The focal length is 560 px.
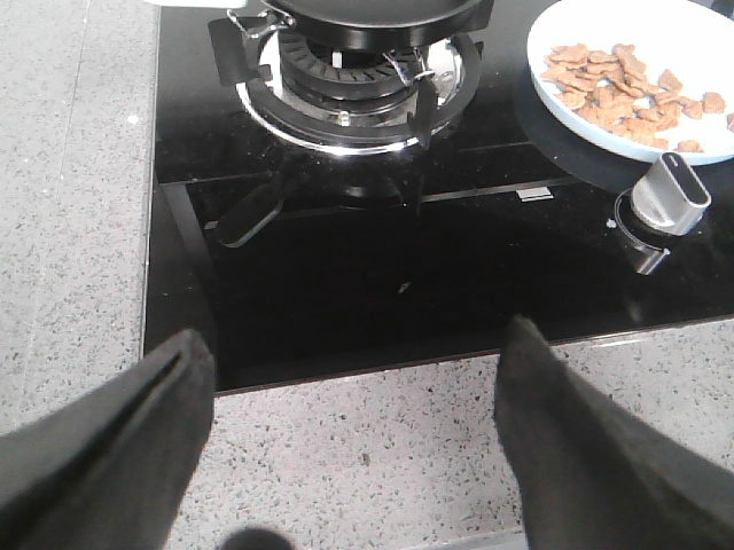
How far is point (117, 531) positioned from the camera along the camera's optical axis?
0.078 meters

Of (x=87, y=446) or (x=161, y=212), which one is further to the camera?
(x=161, y=212)

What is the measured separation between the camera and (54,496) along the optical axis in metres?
0.063

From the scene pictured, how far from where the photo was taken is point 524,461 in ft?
0.333

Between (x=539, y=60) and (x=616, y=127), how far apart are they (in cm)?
7.9

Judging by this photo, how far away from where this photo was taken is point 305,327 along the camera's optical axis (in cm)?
31.2

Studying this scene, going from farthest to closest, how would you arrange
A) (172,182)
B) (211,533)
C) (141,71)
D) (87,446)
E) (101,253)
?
(141,71) → (172,182) → (101,253) → (211,533) → (87,446)

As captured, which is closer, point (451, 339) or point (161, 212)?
point (451, 339)

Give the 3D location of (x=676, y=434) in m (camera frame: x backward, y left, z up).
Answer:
(-0.285, -0.155, -0.093)

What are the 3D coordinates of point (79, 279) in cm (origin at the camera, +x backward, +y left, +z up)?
(-32.9, 16.8, -1.7)

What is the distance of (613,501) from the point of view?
7.6cm

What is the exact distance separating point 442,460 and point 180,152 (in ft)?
0.848

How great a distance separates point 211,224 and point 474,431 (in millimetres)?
197

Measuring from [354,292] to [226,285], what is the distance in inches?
2.93

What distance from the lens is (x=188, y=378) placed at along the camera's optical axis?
0.097 metres

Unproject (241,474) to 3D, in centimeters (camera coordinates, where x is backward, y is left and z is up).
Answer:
(-26.9, 6.0, -10.7)

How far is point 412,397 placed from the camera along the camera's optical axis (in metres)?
0.292

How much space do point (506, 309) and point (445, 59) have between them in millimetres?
215

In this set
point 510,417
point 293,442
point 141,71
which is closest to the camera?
point 510,417

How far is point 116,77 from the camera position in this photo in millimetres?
430

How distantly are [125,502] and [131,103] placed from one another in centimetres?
39.0

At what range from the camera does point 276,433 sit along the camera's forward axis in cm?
28.0

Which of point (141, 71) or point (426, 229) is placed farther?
point (141, 71)
